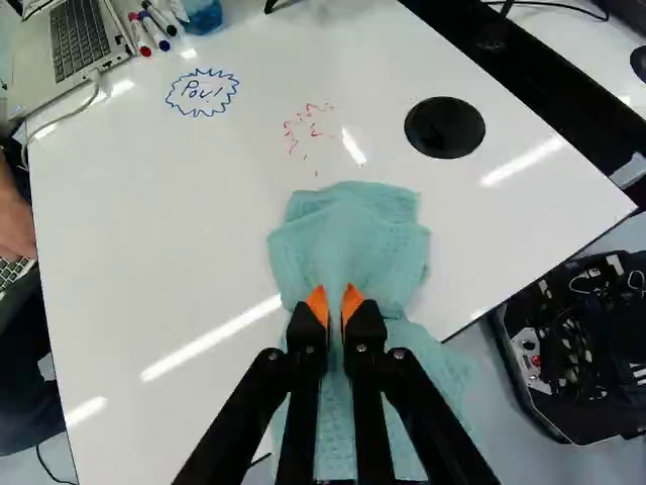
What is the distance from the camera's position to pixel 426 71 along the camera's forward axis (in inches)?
12.14

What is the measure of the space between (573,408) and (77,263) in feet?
3.869

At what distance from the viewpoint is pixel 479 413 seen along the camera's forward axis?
2.668ft

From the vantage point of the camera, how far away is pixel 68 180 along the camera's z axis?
31.7 centimetres

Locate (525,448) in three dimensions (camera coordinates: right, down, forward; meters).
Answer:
(0.636, 0.643, 0.766)

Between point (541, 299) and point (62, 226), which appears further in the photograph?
point (541, 299)

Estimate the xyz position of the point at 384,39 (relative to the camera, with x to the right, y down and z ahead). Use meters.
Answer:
(0.073, -0.297, 0.333)

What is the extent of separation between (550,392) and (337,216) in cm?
94.1

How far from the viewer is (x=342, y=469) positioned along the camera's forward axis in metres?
0.153

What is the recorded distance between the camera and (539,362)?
73.5 centimetres

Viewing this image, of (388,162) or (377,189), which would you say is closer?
(377,189)

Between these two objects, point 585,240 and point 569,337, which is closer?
point 585,240

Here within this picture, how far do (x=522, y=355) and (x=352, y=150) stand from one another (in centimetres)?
87.6

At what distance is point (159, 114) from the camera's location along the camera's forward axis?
1.100 ft

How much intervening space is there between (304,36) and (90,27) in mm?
405

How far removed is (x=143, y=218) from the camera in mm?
285

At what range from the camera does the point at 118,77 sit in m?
0.370

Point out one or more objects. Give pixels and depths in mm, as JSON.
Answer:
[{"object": "laptop", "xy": [76, 40], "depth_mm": 395}, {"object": "round black disc", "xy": [443, 126], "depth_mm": 279}, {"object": "blue spiky drawing", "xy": [202, 93], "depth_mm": 339}, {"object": "green towel", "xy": [353, 227], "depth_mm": 217}]
